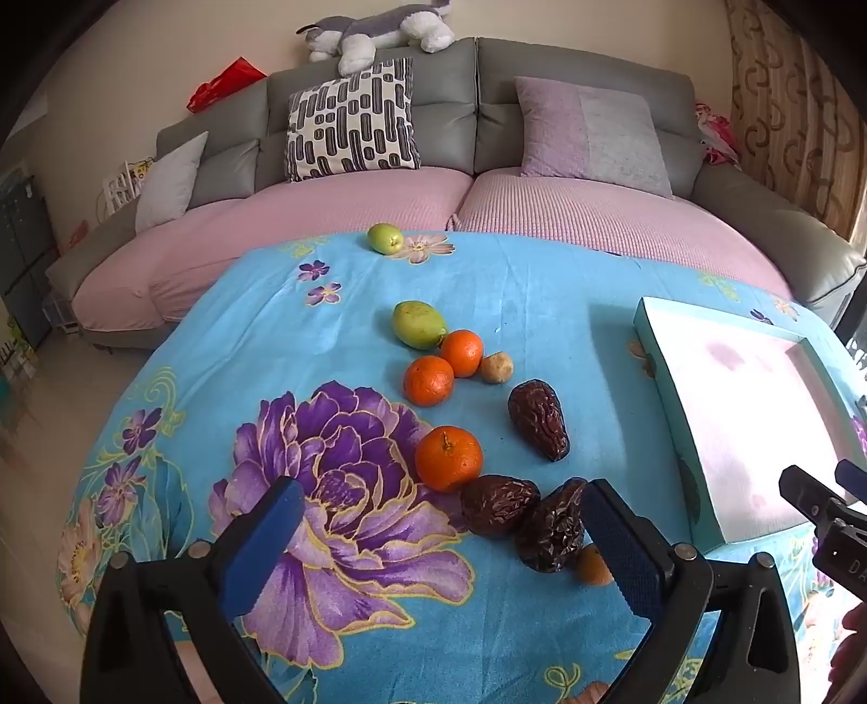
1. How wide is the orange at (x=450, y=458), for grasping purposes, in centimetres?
My estimate is 3.8 centimetres.
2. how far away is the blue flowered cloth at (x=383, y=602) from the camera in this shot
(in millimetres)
Roughly 144 millimetres from the viewpoint.
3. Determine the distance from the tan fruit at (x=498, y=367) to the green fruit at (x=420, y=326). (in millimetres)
About 71 millimetres apart.
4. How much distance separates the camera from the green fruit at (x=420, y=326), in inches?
The depth is 10.3 inches.
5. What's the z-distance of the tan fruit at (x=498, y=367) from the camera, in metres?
Somewhere near 0.236 metres.
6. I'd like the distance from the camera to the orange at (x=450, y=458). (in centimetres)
I'd estimate 17.6 centimetres.
